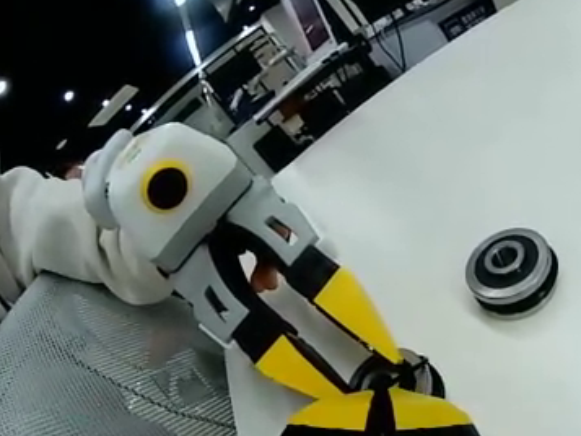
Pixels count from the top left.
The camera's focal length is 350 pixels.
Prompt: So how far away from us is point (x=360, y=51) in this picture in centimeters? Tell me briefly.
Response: It's 76.4 centimetres away.

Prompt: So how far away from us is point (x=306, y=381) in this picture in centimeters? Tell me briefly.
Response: It's 13.3 centimetres away.

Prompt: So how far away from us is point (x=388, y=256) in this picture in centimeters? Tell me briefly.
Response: It's 22.3 centimetres away.

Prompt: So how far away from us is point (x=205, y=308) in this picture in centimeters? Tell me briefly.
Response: It's 17.3 centimetres away.

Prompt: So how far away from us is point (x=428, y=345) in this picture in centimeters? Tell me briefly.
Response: It's 14.7 centimetres away.

